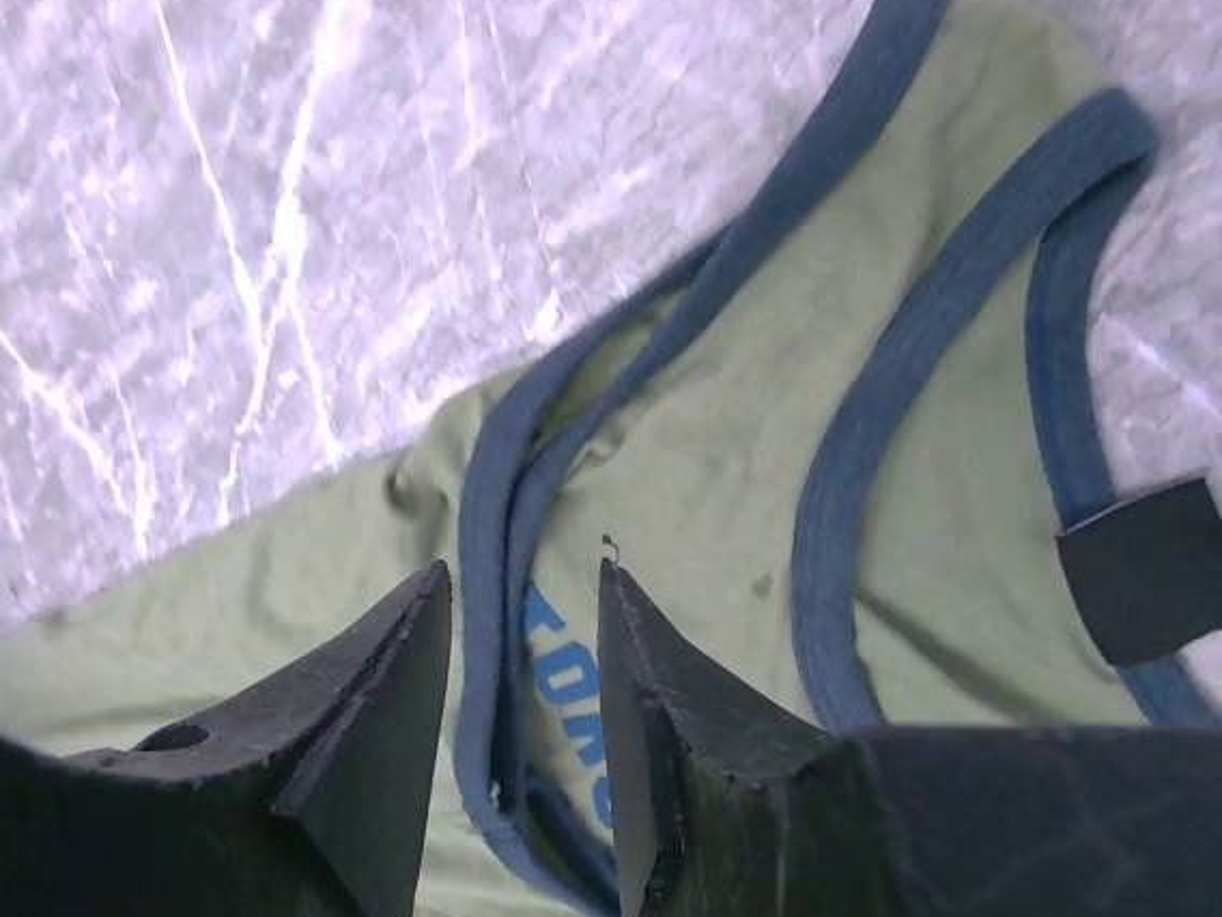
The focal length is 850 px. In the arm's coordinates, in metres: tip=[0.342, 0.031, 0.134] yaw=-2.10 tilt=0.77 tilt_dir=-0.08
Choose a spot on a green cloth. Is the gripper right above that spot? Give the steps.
Green cloth: pixel (971, 633)
Going straight down, the gripper lands at: (695, 468)
Gap right in the picture ≈ 0.080 m
Gap up in the picture ≈ -0.042 m
Picture right, in the arm's axes = (cos(yaw), sin(yaw)) = (cos(-2.10), sin(-2.10)) = (-0.505, -0.863)
Picture up, in the arm's axes = (-sin(yaw), cos(yaw)) = (0.863, -0.505)
Move = gap right * picture right + gap up * picture up = 0.080 * (-0.505, -0.863) + (-0.042) * (0.863, -0.505) = (-0.077, -0.048) m
Target = tip + move = (0.342, 0.031) + (-0.077, -0.048) = (0.265, -0.017) m
Length of the move = sqrt((-0.077)^2 + (-0.048)^2) = 0.091 m
Lined up (within 0.02 m)? 0.091 >= 0.02, so no
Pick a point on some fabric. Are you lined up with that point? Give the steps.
Fabric: pixel (794, 431)
Going straight down, the gripper lands at: (695, 468)
Gap right in the picture ≈ 0.028 m
Gap up in the picture ≈ 0.013 m
Picture right, in the arm's axes = (cos(yaw), sin(yaw)) = (cos(-2.10), sin(-2.10)) = (-0.505, -0.863)
Picture up, in the arm's axes = (-sin(yaw), cos(yaw)) = (0.863, -0.505)
Move = gap right * picture right + gap up * picture up = 0.028 * (-0.505, -0.863) + 0.013 * (0.863, -0.505) = (-0.003, -0.031) m
Target = tip + move = (0.342, 0.031) + (-0.003, -0.031) = (0.339, 0.000) m
Length of the move = sqrt((-0.003)^2 + (-0.031)^2) = 0.031 m
Lined up (within 0.02 m)? 0.031 >= 0.02, so no
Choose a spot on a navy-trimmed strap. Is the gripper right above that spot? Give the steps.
Navy-trimmed strap: pixel (513, 485)
Going straight down, the gripper lands at: (695, 468)
Gap right in the picture ≈ -0.058 m
Gap up in the picture ≈ -0.008 m
Picture right, in the arm's axes = (cos(yaw), sin(yaw)) = (cos(-2.10), sin(-2.10)) = (-0.505, -0.863)
Picture up, in the arm's axes = (-sin(yaw), cos(yaw)) = (0.863, -0.505)
Move = gap right * picture right + gap up * picture up = -0.058 * (-0.505, -0.863) + (-0.008) * (0.863, -0.505) = (0.022, 0.054) m
Target = tip + move = (0.342, 0.031) + (0.022, 0.054) = (0.364, 0.085) m
Length of the move = sqrt(0.022^2 + 0.054^2) = 0.058 m
Lined up (within 0.02 m)? 0.058 >= 0.02, so no
